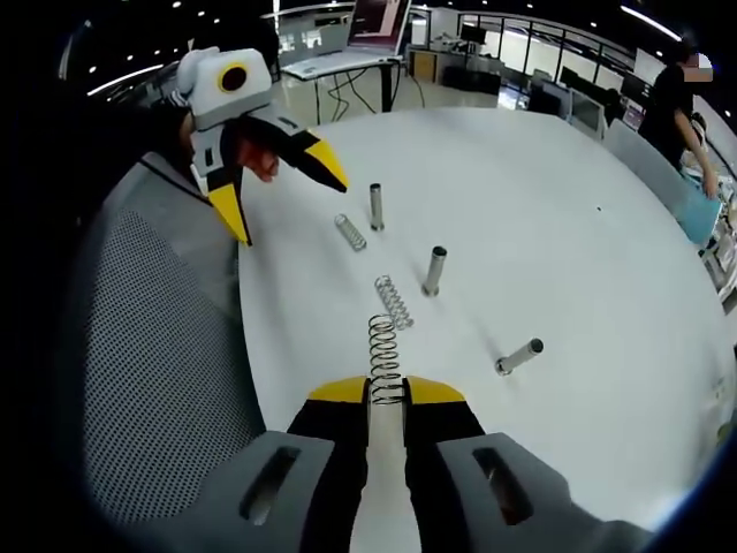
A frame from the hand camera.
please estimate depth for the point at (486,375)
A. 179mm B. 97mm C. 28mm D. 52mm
A.
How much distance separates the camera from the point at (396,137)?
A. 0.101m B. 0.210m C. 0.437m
C.
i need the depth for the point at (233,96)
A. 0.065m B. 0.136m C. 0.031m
B.
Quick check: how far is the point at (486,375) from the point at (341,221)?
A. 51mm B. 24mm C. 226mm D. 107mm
C.
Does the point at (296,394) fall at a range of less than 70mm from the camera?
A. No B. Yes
A.
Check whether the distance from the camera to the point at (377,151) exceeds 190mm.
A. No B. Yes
B.
